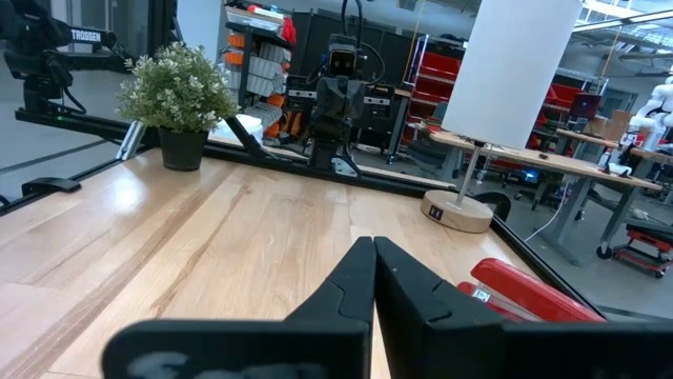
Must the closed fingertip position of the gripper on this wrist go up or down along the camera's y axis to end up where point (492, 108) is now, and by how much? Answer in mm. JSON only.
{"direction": "up", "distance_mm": 158}

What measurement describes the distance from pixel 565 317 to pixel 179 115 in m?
0.588

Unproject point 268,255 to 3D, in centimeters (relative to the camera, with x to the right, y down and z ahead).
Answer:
(-8.9, 8.2, 43.2)

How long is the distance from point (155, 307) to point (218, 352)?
1.082 ft

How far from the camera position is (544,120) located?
360.2cm

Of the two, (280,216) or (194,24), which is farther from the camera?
(194,24)

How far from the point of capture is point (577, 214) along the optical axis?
3.119 metres

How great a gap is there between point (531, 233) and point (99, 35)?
3.298m

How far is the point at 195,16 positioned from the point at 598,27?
5088 millimetres

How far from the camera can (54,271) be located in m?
0.327

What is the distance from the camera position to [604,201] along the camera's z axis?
3000 mm

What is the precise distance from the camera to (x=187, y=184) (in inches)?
22.85

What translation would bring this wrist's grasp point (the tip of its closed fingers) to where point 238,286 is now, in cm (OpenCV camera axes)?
(-11.8, 8.4, 25.4)

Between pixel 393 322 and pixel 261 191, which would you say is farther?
pixel 261 191

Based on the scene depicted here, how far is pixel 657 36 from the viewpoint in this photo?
13.756ft

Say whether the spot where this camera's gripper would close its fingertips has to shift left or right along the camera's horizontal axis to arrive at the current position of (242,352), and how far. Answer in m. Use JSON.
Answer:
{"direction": "left", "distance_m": 0.021}

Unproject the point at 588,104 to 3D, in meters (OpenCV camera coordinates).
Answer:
(2.576, -0.885, 3.486)

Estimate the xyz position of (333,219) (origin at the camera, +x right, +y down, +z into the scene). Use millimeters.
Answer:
(-8, 49, 576)

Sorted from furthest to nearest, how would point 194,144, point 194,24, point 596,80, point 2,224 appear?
point 596,80
point 194,24
point 194,144
point 2,224

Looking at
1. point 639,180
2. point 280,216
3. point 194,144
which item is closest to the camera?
point 280,216

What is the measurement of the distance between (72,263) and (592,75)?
5899mm

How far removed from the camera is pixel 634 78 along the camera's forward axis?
14.487ft

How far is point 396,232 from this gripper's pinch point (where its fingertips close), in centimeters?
48.1

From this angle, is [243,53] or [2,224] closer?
[2,224]

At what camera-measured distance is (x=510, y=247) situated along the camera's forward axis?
617 millimetres

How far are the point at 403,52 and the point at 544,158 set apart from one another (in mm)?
1954

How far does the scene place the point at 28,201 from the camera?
428 millimetres
